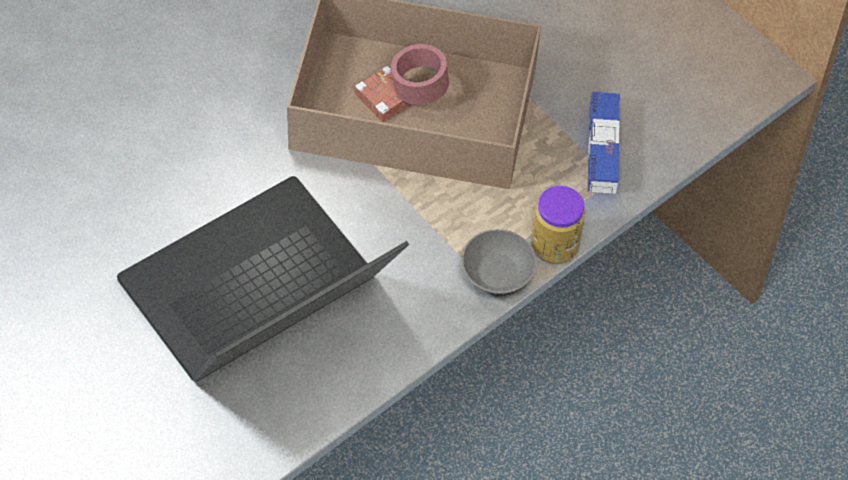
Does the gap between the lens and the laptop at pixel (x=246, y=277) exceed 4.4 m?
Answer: no
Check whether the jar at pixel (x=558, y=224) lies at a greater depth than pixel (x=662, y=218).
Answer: no
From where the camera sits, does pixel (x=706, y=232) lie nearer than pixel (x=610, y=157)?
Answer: no
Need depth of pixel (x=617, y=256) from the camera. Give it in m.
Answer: 4.43 m
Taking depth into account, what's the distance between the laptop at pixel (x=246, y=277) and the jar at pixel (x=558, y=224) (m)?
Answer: 0.51 m
